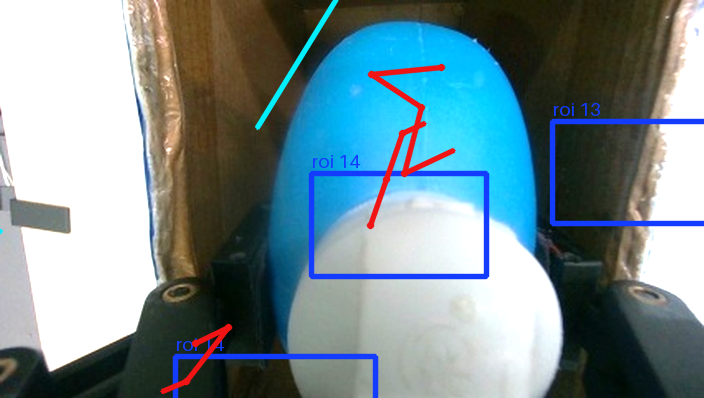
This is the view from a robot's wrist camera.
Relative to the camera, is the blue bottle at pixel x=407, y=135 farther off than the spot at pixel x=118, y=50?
No.

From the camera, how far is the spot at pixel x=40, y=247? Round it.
28 centimetres.

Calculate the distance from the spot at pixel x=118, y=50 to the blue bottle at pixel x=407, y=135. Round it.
23 centimetres.

